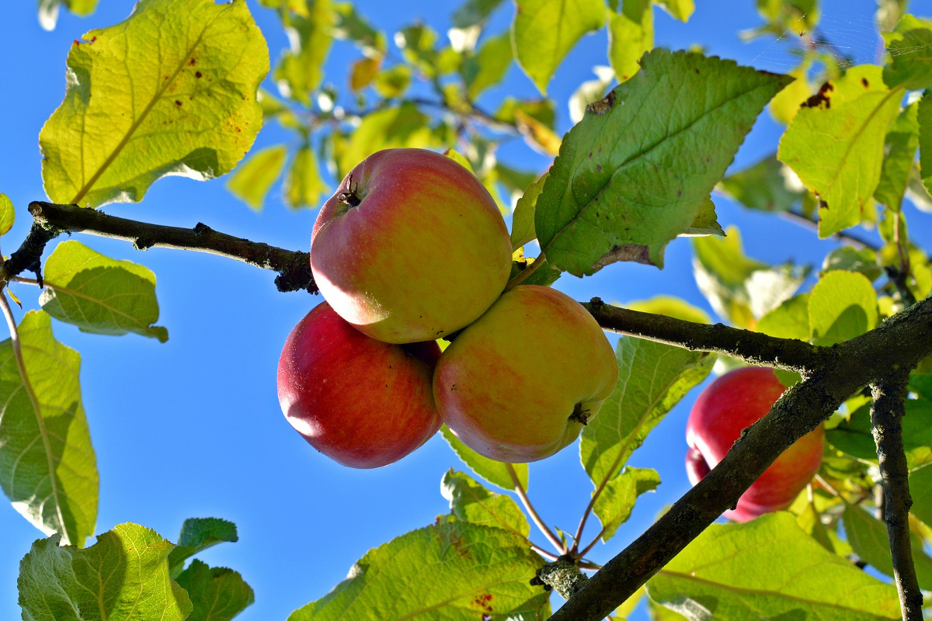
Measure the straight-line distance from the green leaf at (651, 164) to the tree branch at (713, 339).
About 7.3cm, straight-line.
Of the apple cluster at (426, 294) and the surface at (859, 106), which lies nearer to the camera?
That would be the apple cluster at (426, 294).
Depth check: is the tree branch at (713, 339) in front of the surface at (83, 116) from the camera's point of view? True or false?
True.
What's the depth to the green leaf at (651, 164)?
Looks like 31.0cm.
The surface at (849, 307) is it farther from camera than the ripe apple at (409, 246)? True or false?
True.
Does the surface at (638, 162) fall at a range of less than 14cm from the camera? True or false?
False.
